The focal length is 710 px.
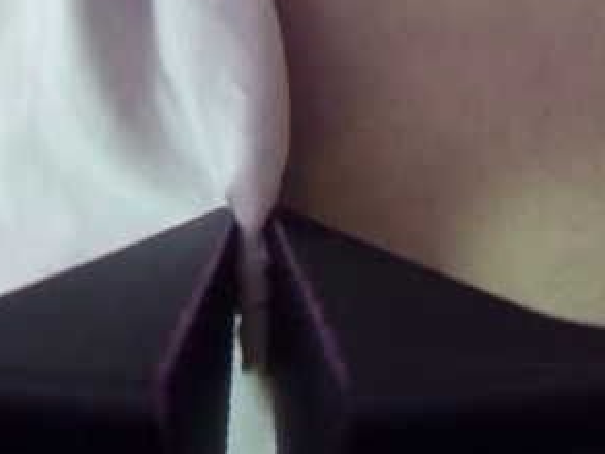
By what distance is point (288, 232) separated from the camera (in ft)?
0.316

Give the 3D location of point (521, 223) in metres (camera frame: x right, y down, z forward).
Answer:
(0.035, 0.001, 0.112)

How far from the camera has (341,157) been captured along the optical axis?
12.1 centimetres

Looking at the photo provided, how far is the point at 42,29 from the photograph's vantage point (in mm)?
133

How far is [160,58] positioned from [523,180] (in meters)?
0.066

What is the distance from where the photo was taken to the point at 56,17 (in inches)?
4.98

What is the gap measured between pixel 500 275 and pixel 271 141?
4.4 centimetres

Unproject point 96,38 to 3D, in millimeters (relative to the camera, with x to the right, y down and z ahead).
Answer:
(-38, -34, 123)

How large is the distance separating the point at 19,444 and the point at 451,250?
0.088m

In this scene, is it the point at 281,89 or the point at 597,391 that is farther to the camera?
the point at 281,89

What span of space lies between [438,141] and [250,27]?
0.119 feet

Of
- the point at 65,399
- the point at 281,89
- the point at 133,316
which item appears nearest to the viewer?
the point at 65,399

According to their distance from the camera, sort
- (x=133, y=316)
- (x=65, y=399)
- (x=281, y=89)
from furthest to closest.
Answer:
(x=281, y=89)
(x=133, y=316)
(x=65, y=399)

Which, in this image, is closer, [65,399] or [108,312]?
[65,399]

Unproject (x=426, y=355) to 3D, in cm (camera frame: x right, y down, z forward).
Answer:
(0.9, 1.0, 5.3)

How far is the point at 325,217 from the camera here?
4.93 inches

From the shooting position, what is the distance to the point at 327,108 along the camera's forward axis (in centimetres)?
12.1

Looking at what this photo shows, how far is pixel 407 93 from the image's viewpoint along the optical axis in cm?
11.5

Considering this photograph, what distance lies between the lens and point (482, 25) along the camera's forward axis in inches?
4.24

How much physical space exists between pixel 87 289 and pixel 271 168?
0.171 ft

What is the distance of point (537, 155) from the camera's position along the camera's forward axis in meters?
0.108

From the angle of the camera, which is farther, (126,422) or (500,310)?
(500,310)

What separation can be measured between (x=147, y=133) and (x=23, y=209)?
0.049 m
